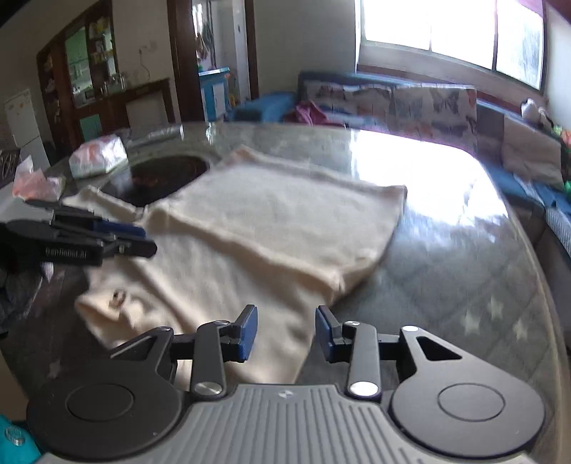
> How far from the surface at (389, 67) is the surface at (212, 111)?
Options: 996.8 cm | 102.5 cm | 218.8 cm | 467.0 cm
218.8 cm
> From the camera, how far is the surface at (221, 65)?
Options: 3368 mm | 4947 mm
3368 mm
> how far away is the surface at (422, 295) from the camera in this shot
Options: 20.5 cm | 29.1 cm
20.5 cm
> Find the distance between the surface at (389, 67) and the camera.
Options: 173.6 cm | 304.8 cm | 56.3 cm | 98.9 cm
173.6 cm
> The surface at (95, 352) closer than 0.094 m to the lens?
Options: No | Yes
No
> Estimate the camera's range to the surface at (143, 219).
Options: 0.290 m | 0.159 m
0.290 m
